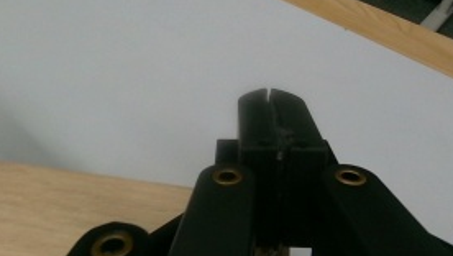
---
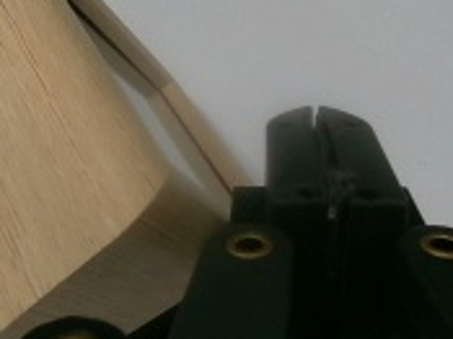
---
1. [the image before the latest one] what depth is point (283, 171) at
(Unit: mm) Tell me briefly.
From the lens, point (283, 171) is about 79 mm away.
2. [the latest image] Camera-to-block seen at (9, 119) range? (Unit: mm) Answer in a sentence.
The z-distance from the camera to the block seen at (9, 119) is 78 mm.
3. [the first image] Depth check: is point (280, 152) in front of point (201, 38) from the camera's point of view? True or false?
true
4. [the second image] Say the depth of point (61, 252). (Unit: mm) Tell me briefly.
The distance between the lens and point (61, 252) is 63 mm.
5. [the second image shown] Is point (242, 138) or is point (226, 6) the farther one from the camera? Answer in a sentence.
Of the pair point (242, 138) and point (226, 6), the one farther out is point (226, 6).
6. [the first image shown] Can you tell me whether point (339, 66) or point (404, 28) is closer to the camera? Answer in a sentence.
Of point (339, 66) and point (404, 28), the camera is closer to point (339, 66).
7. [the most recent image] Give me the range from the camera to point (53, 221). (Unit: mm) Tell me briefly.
The camera sees point (53, 221) at a depth of 73 mm.
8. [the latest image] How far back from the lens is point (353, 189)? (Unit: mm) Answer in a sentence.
Relative to the camera, point (353, 189) sits at a depth of 81 mm.
